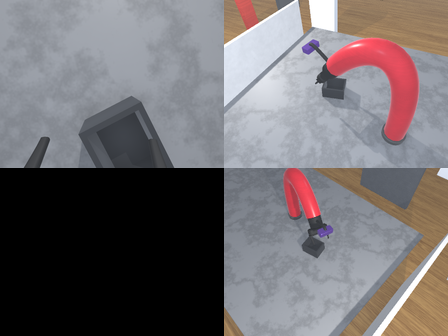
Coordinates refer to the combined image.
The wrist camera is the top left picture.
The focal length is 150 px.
What distance is point (145, 44) from the camera at?
approx. 221 millimeters
What distance is the bin at (121, 136) from the camera at?
approx. 221 millimeters
What distance is point (103, 46) from the camera at?
approx. 218 millimeters
What distance is point (159, 98) from the camera at?
approx. 226 millimeters
What distance is point (14, 136) from the camera at?
approx. 215 millimeters
What distance is point (204, 6) from the camera at?
approx. 225 millimeters
Say the depth of point (192, 73).
approx. 227 millimeters
